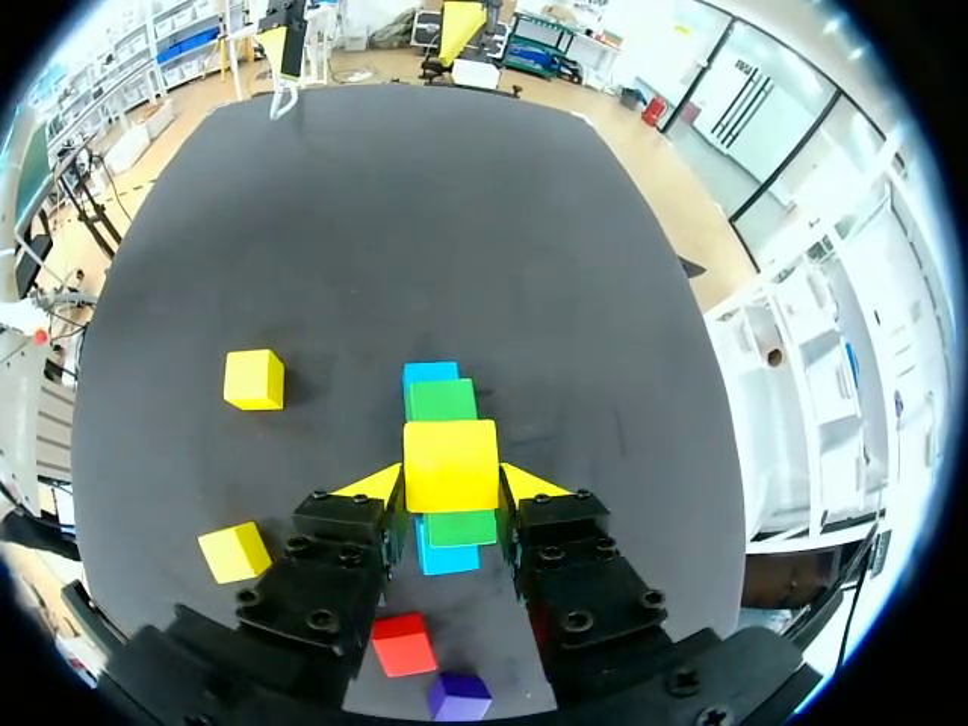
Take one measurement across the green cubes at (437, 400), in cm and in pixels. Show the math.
Real size ≈ 3.0 cm
Edges: (407, 402), (473, 398)
Size in pixels = √((473 − 407)² + (402 − 398)²) = 66 px
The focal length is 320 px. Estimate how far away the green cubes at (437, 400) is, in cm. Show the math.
Depth = focal length × real size ÷ size in pixels = 320 × 3.0 ÷ 66 = 14.5 cm
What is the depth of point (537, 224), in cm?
28.7
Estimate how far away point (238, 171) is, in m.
0.246
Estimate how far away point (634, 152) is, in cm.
216.8
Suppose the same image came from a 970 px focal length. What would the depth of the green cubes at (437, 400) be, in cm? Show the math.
Depth = focal length × real size ÷ size in pixels = 970 × 3.0 ÷ 66 = 44.1 cm
